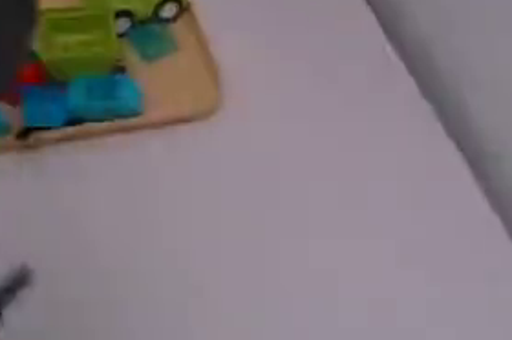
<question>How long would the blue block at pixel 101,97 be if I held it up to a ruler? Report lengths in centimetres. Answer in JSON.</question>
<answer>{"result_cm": 5.7}</answer>
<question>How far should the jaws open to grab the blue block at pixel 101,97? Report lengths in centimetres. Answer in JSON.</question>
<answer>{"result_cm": 3.7}</answer>
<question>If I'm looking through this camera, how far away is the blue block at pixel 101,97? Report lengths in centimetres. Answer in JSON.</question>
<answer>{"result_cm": 56.5}</answer>
